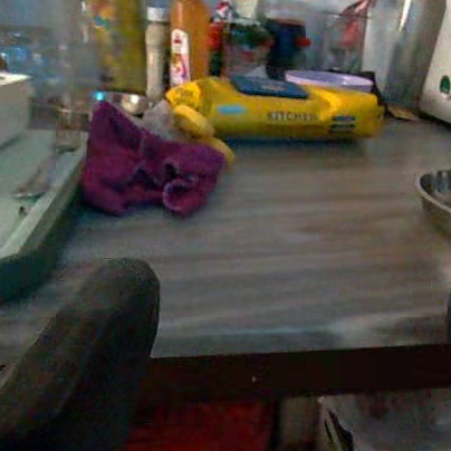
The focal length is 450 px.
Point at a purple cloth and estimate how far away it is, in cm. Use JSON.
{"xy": [144, 168], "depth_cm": 34.9}
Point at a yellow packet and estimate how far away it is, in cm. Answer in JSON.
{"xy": [270, 108], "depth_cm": 50.1}
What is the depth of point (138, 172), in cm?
34.5
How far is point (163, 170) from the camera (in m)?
0.348
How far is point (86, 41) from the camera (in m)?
0.667
